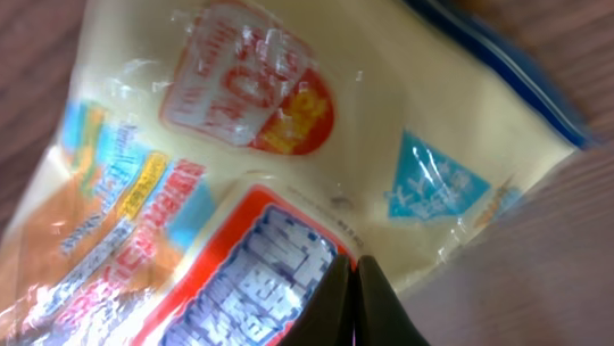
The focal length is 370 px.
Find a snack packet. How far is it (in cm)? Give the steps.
Location: (308, 120)
Endpoints: (54, 140), (587, 140)
Apparent span = 587 − 54 = 533 px
Physical span ≈ 18.2 cm
Depth = focal length × physical span ÷ apparent span = 370 × 18.2 ÷ 533 = 12.6 cm
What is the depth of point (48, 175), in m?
0.128
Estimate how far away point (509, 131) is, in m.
0.126
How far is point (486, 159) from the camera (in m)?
0.132
